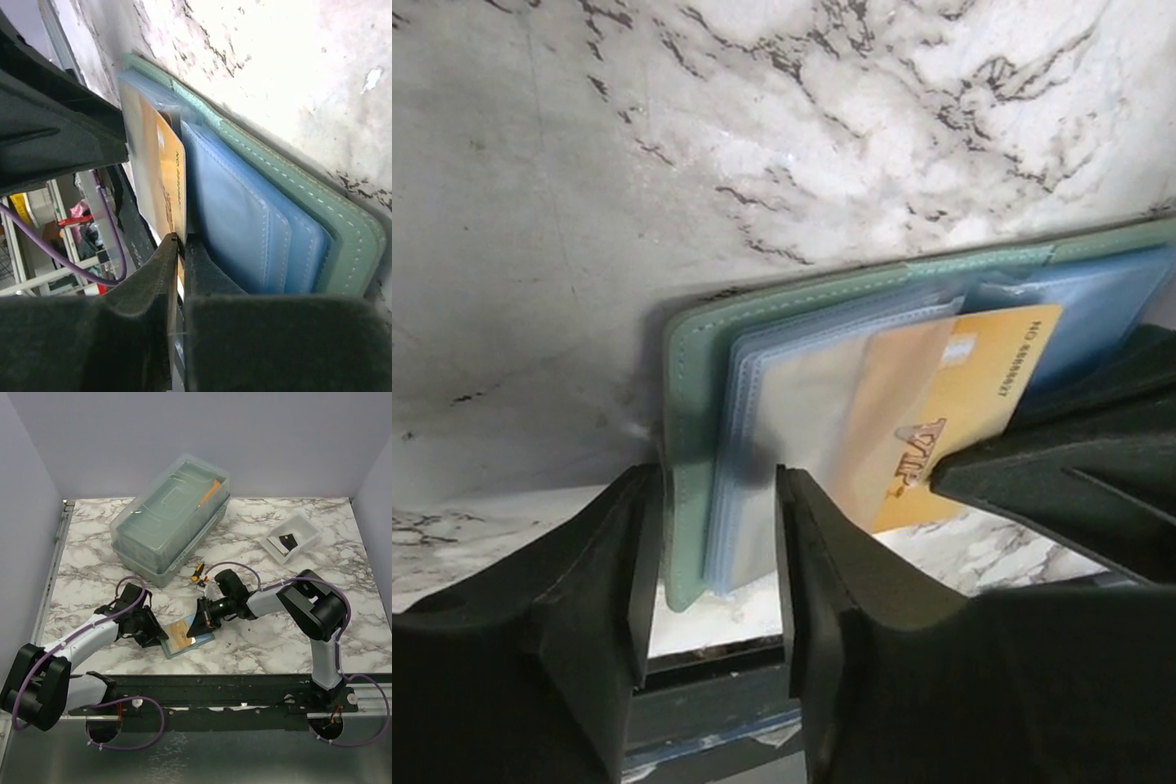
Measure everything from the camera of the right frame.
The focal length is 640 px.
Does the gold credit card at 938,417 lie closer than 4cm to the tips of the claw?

no

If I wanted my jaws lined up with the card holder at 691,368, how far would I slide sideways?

left 0.5cm

